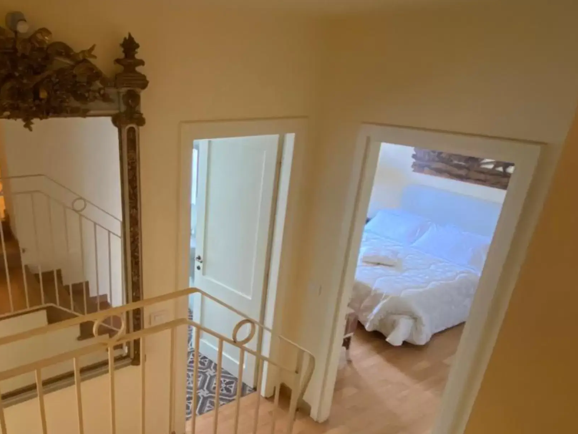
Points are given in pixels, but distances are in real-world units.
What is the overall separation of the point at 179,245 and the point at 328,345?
4.25 ft

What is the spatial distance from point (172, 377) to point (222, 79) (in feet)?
5.07

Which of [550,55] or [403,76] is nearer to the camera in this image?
[550,55]

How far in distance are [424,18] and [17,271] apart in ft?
7.91

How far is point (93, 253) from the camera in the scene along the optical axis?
223 centimetres

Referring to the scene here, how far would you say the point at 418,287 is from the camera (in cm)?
443

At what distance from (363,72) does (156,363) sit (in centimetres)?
204

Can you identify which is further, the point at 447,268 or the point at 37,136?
the point at 447,268

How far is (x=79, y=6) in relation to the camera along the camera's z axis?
1745mm

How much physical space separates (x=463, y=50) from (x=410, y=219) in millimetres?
3796

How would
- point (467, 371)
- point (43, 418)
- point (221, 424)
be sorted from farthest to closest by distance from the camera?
1. point (221, 424)
2. point (467, 371)
3. point (43, 418)

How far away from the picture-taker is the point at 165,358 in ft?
7.95

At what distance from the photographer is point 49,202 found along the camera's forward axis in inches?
82.1

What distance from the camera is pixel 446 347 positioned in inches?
173

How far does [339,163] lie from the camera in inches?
109

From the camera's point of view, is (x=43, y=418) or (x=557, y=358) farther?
(x=43, y=418)

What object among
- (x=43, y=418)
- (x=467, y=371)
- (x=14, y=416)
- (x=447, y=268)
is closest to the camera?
(x=43, y=418)

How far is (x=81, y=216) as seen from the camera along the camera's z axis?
7.13 ft

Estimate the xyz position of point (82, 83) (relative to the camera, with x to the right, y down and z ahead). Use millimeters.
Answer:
(-893, -571, 1741)

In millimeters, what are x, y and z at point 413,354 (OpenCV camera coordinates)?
(1078, 1296, 4228)

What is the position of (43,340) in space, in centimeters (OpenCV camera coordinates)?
(-140, 70, 215)

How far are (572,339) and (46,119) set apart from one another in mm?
1935

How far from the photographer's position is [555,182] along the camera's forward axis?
2.01ft
